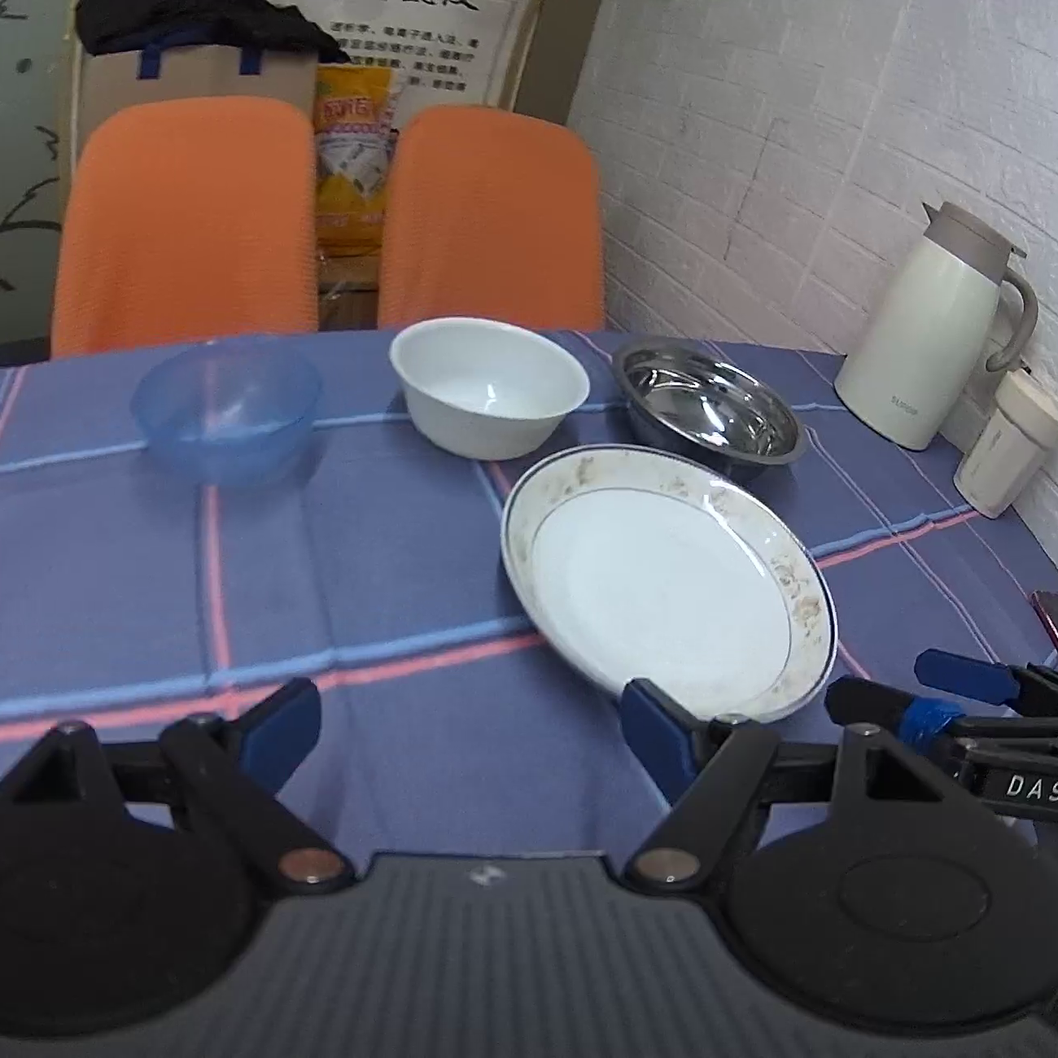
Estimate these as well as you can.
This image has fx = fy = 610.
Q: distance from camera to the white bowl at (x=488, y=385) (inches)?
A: 14.8 in
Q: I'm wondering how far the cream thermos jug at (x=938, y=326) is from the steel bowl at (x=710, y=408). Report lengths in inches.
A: 11.6 in
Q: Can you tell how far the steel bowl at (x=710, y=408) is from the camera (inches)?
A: 16.1 in
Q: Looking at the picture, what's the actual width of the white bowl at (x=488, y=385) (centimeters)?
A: 10.7 cm
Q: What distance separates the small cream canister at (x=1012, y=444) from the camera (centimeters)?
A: 41.8 cm
